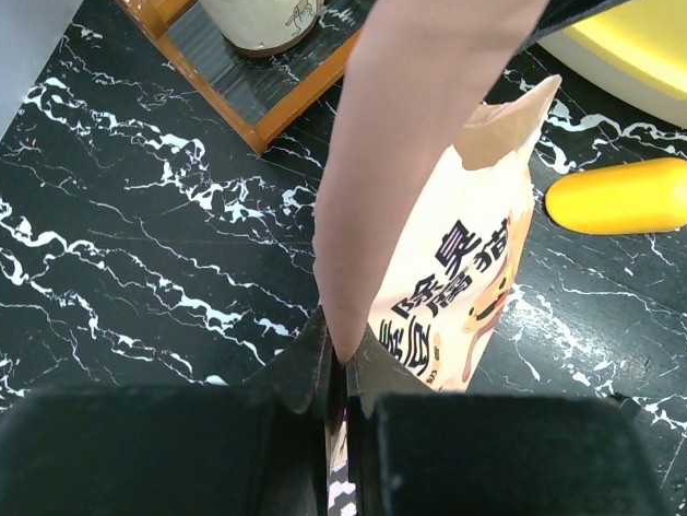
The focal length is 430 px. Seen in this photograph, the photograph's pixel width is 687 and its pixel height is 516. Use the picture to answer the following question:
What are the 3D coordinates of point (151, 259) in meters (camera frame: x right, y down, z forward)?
(-0.187, 0.002, 0.413)

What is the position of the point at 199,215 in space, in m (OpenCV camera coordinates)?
(-0.140, -0.041, 0.413)

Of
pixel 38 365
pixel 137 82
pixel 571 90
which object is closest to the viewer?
pixel 571 90

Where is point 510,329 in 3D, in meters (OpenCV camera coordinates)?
(0.144, 0.062, 0.365)

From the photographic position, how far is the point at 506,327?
1.199ft

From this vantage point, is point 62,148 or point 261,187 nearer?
point 261,187

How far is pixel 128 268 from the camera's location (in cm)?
41.5

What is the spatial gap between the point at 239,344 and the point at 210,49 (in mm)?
297

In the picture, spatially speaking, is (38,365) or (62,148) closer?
(38,365)

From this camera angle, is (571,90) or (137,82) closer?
(571,90)

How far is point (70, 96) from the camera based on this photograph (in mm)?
448

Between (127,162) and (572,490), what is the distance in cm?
47.8

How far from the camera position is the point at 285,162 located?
16.12 inches

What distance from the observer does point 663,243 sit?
35.9 centimetres

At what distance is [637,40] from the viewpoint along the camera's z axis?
296mm

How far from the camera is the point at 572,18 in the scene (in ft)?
0.388

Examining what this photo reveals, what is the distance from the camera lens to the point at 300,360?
0.097m

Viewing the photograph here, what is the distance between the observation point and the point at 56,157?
441 millimetres

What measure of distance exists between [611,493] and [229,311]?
0.389m

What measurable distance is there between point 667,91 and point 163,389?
385 millimetres

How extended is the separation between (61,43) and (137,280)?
0.279 meters

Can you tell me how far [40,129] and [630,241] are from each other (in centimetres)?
58.7

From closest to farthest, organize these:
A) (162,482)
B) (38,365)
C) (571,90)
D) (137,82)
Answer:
1. (162,482)
2. (571,90)
3. (38,365)
4. (137,82)
